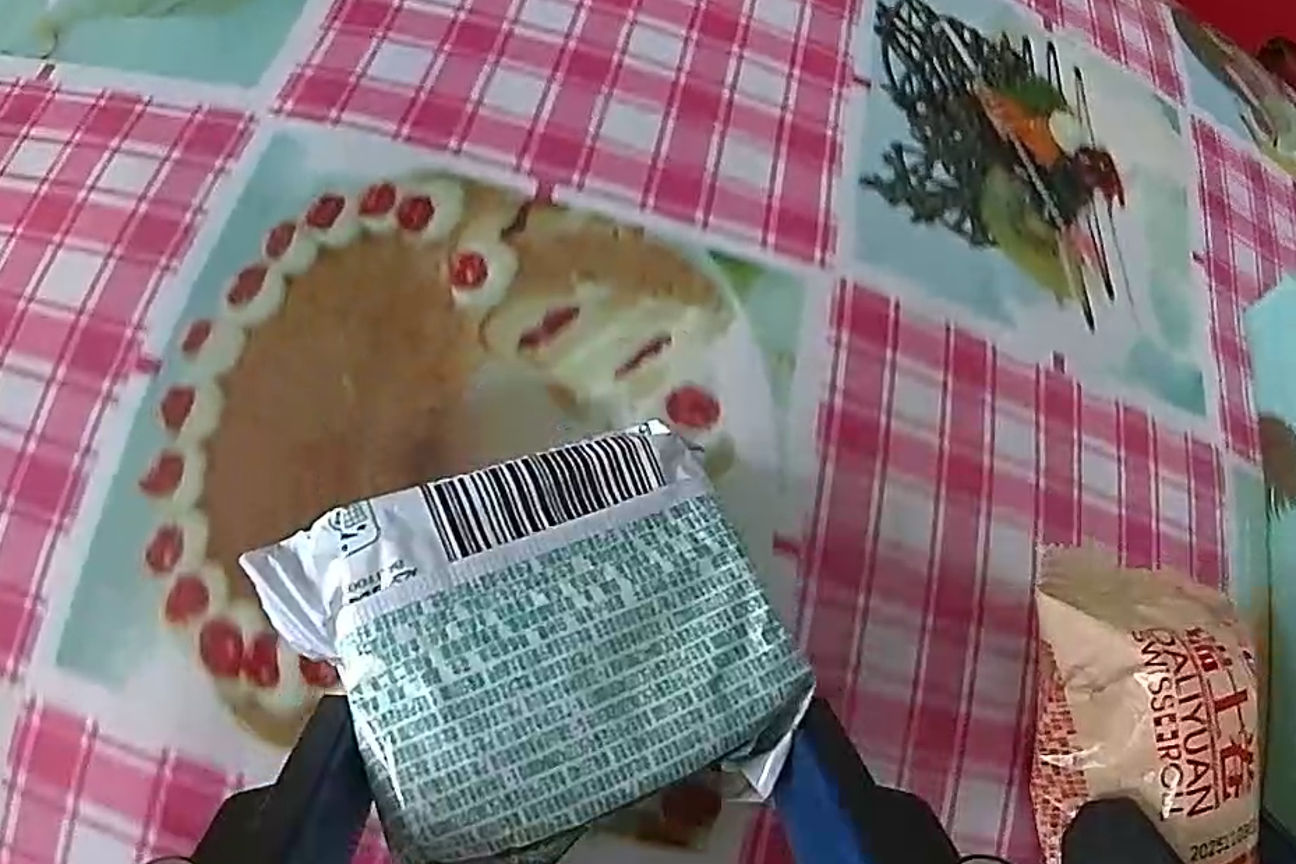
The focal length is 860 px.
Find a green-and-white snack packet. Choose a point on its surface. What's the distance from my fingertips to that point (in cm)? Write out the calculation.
Where the fingertips would meet: at (565, 720), depth: about 13.1 cm
Green-and-white snack packet: at (551, 635), depth: about 10.7 cm
Forward = object depth - fingertip depth = 10.7 - 13.1 = -2.4 cm
Right of the fingertips: about -0.2 cm
Down from the fingertips: about -1.7 cm
Distance = sqrt(forward^2 + right^2 + down^2) = sqrt((-2.4)^2 + (-0.2)^2 + (-1.7)^2) = 2.9 cm
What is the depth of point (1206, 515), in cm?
17.4
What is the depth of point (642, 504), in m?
0.116
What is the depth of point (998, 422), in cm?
16.9
